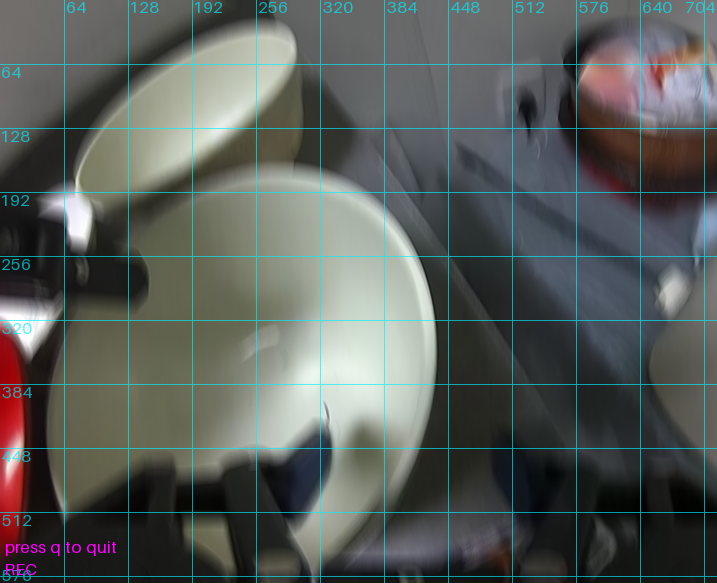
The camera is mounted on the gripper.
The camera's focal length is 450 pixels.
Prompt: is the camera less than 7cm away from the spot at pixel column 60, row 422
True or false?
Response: false

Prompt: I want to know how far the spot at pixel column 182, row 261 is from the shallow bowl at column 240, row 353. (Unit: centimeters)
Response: 5.0

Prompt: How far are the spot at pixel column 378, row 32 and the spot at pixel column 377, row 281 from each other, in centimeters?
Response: 45.4

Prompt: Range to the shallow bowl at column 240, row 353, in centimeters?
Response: 19.7

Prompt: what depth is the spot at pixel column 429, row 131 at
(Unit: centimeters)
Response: 62.5

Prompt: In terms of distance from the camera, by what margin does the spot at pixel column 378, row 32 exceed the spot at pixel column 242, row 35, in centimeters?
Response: 23.0

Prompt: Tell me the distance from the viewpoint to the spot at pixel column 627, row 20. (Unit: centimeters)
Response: 54.5

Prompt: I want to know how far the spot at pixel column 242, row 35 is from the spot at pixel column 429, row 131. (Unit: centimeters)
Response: 42.2

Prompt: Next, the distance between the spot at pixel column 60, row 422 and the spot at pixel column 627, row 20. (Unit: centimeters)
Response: 84.2

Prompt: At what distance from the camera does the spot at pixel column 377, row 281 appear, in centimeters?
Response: 14.5

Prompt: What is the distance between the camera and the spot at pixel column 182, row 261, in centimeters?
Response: 17.6

